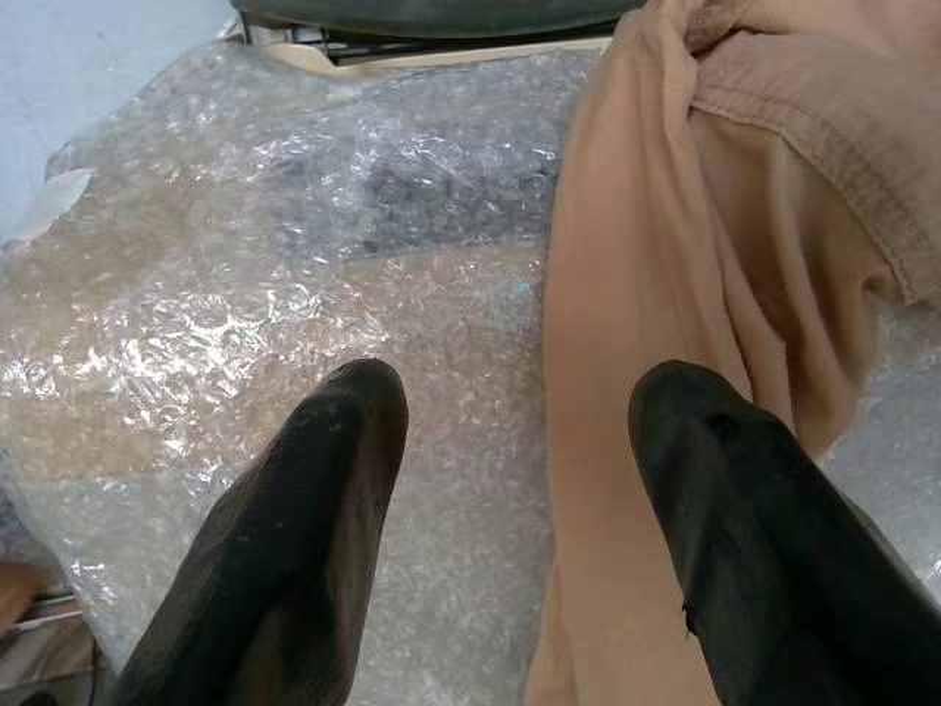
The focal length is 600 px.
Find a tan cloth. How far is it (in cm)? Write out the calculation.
Position in the image: (750, 197)
Edge pixels: (545, 344), (874, 359)
Size in the image = sqrt((874 - 545)^2 + (359 - 344)^2) = 329 px
Actual size ≈ 8.0 cm
Distance from the camera = focal length * actual size / size in the image = 600 * 8.0 / 329 = 14.6 cm
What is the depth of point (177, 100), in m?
0.233
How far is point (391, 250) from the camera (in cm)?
18.5
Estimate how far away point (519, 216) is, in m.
0.187
